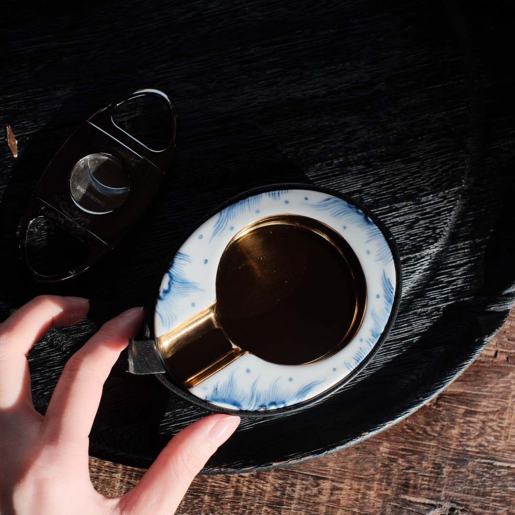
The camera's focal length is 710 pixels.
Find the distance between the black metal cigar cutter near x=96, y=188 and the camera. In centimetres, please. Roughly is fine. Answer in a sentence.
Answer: The black metal cigar cutter near x=96, y=188 is at a depth of 29 cm.
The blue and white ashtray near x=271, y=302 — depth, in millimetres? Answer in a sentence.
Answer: The distance from the camera to the blue and white ashtray near x=271, y=302 is 275 mm.
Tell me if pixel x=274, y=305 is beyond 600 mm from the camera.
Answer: No
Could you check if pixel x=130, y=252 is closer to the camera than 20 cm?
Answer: No
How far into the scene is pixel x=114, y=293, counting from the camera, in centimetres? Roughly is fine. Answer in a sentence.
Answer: The camera is separated from pixel x=114, y=293 by 29 cm.
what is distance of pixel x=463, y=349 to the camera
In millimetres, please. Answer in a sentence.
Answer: Pixel x=463, y=349 is at a depth of 299 mm.
